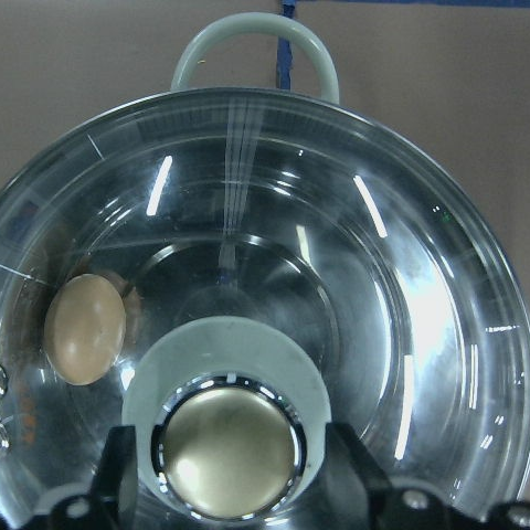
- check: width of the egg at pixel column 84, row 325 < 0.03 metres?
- Nope.
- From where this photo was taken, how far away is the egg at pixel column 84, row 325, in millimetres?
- Around 261 millimetres.
